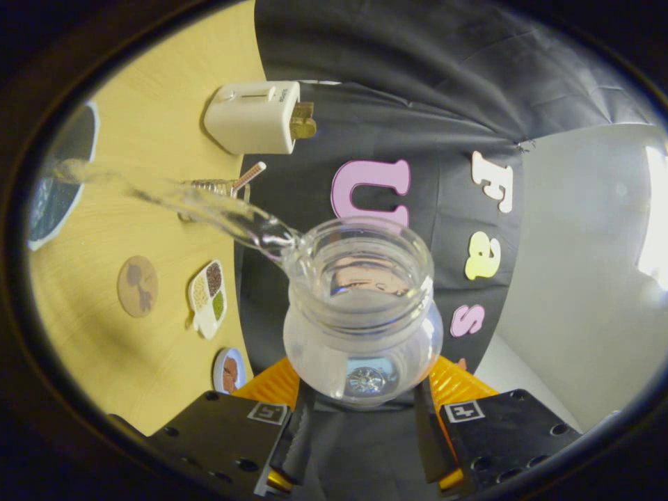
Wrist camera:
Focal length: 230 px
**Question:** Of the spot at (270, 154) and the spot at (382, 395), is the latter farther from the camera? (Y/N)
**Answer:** N.

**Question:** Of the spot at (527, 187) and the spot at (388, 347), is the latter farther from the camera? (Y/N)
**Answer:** N.

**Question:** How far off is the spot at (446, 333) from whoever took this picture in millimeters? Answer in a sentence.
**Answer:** The estimated depth of the spot at (446, 333) from the camera is 915 mm.

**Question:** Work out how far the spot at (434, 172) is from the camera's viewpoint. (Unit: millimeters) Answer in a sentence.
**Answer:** From the viewpoint of this photo, the spot at (434, 172) is 855 mm away.

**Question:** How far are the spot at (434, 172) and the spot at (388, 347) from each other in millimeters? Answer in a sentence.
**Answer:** Measured point to point, the spot at (434, 172) and the spot at (388, 347) are 969 mm apart.

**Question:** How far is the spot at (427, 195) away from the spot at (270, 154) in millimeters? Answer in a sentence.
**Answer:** The 3D distance between the spot at (427, 195) and the spot at (270, 154) comes to 645 mm.

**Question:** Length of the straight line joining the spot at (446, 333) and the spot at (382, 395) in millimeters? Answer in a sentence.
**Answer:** As the crow flies, the spot at (446, 333) to the spot at (382, 395) is 1039 mm.

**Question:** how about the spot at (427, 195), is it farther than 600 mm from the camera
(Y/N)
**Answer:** Y.

